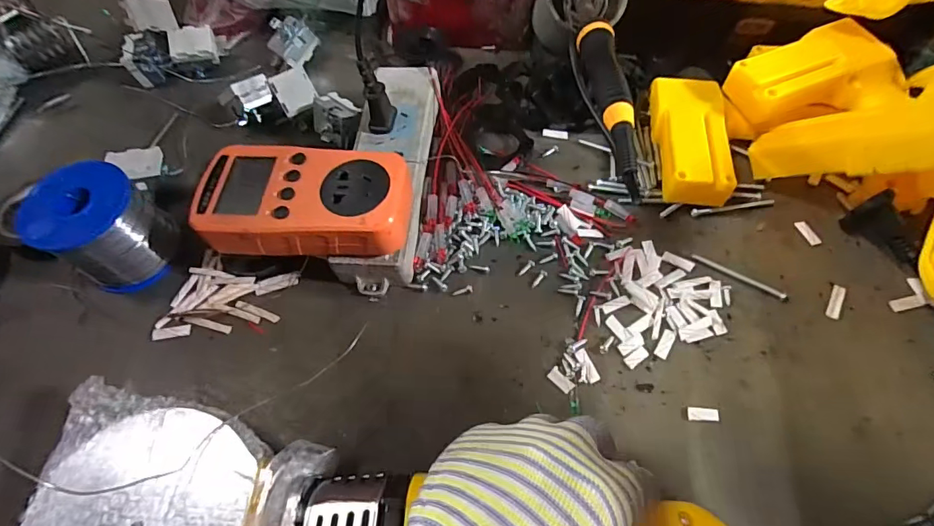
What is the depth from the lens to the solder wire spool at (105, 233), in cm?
31.6
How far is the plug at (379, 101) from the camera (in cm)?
33.3
